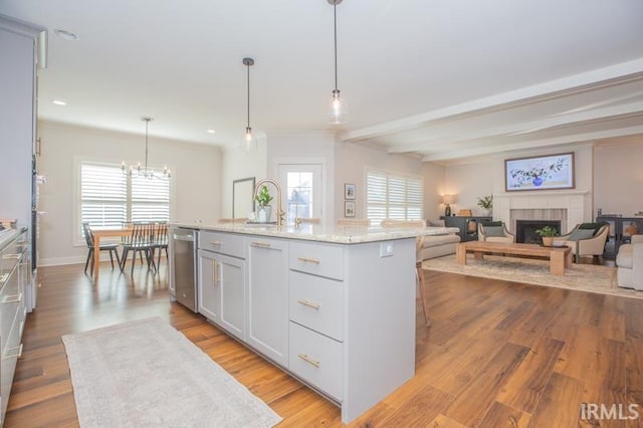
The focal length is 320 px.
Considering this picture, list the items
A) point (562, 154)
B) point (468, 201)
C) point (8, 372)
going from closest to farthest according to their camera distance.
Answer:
point (8, 372) → point (562, 154) → point (468, 201)

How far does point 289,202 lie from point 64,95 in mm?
3768

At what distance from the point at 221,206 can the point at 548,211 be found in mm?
8008

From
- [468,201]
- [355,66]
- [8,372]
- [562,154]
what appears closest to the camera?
[8,372]

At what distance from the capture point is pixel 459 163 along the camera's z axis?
9.45 meters

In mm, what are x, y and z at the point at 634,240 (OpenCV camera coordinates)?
(4957, 422, 5004)

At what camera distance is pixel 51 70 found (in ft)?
11.6

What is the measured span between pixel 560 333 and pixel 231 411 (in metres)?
2.57

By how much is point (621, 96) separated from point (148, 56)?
19.0 ft

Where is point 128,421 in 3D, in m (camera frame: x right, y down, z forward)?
(-0.91, 0.97, 1.48)

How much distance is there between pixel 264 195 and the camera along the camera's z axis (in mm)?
2871

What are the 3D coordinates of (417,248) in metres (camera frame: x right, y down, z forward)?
(0.81, 0.29, 2.67)

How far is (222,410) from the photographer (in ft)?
5.14

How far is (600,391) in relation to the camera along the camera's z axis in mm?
1729

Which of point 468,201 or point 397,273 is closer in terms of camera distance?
point 397,273

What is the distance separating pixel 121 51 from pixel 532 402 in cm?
428

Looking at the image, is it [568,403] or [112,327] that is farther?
[112,327]

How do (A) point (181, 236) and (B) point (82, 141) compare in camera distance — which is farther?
(B) point (82, 141)

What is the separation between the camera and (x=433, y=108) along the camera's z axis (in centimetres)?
477

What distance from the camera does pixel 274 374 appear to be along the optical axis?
1946mm

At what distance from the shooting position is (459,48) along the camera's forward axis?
3.04 meters

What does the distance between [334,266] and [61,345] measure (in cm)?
223

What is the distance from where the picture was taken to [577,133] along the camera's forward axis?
20.1 feet
